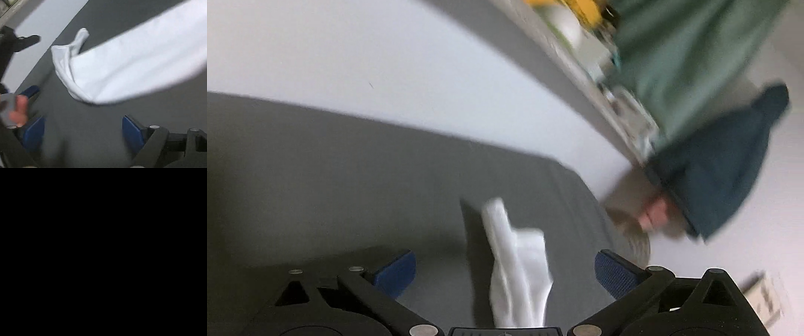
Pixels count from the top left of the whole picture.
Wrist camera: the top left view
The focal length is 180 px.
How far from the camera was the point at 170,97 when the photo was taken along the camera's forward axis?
172 millimetres

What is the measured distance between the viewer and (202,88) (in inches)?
6.14

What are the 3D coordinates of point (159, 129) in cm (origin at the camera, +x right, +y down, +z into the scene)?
(3.1, 2.5, 9.4)

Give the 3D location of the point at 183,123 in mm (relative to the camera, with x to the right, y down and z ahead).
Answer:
(70, 35, 148)

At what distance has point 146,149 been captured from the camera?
0.075 m

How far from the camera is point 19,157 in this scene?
63 mm

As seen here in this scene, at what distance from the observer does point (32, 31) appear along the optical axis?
52.1 centimetres

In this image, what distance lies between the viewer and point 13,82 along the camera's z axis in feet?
1.638

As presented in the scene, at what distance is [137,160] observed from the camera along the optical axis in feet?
0.221

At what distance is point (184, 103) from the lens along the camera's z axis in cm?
15.9
